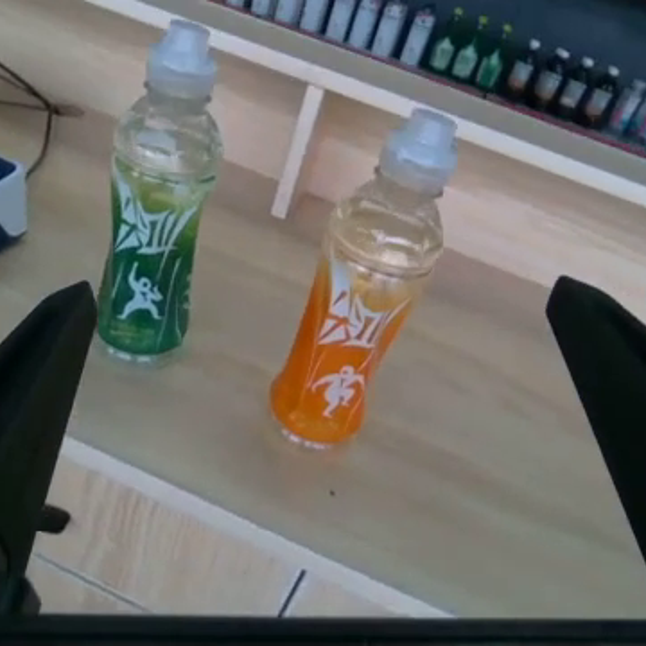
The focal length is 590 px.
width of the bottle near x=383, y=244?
5.8 centimeters
